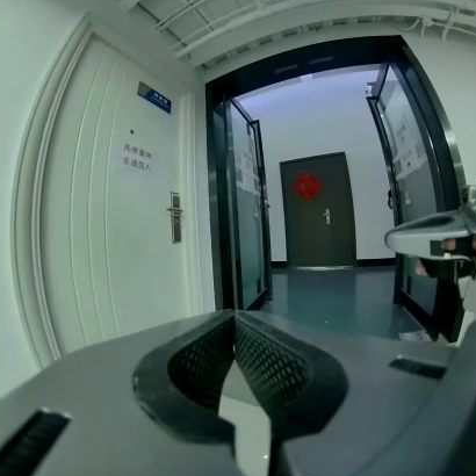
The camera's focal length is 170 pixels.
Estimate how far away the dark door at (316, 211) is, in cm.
348.1
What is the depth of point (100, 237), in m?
0.687
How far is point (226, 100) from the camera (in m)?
1.543
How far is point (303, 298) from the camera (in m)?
1.974
